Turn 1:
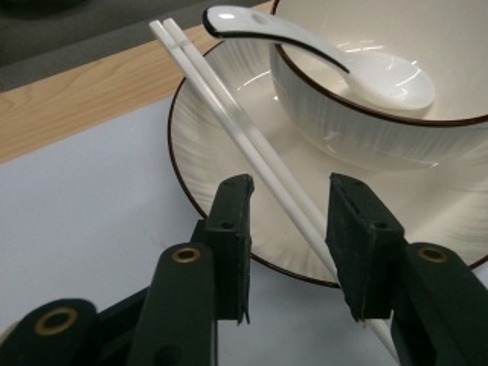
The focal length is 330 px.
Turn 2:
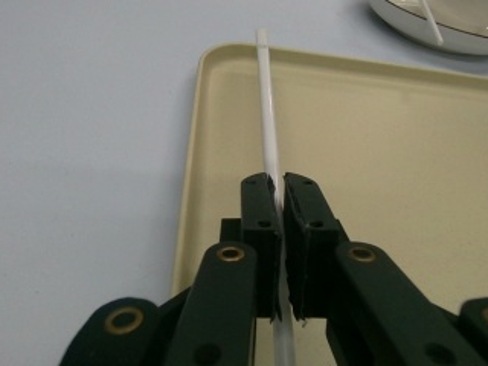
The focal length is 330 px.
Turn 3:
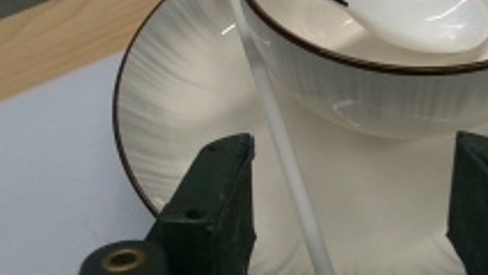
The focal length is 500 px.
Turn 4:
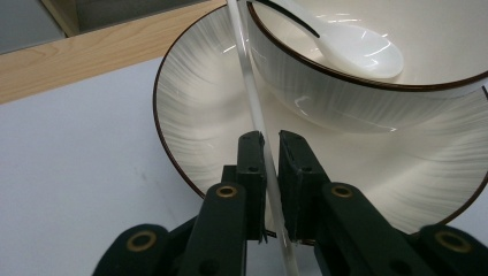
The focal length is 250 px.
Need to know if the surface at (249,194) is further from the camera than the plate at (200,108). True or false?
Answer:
false
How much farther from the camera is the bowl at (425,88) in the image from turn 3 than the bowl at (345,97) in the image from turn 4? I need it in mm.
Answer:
33
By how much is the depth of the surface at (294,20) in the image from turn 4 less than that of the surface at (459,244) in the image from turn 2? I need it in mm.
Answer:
50
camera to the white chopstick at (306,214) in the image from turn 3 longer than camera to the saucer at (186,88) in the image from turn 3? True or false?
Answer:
false
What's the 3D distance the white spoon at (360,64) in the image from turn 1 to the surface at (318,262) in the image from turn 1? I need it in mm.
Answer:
105
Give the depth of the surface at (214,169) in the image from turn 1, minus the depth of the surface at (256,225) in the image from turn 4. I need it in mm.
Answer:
94
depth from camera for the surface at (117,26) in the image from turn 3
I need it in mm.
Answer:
293
